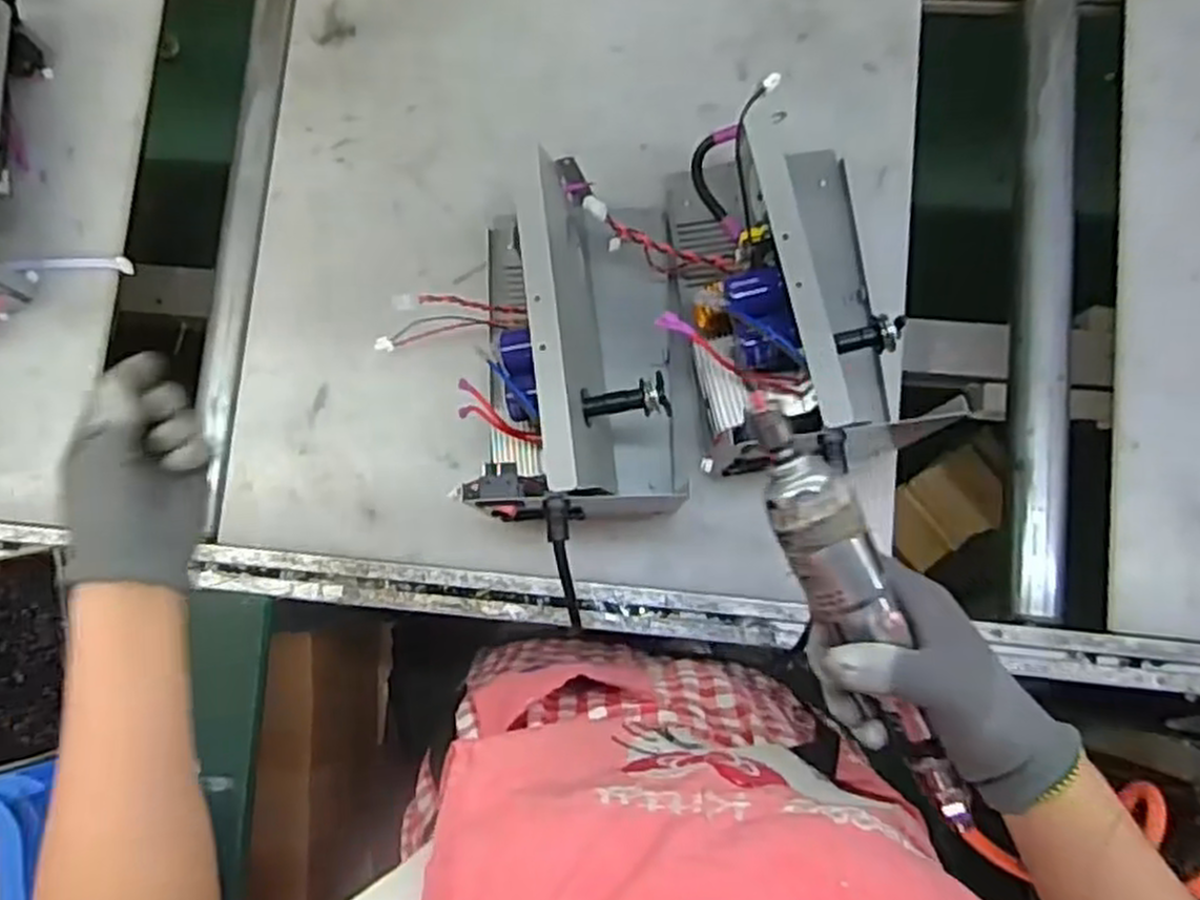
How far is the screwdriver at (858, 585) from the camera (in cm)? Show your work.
Edges: (760, 395), (954, 825)
True size across the view ≈ 23.4 cm
Size in the image = √((954 − 760)² + (825 − 395)²) = 472 px
Focal length ≈ 840 px
Distance = focal length × true size ÷ size in the image = 840 × 23.4 ÷ 472 = 41.6 cm
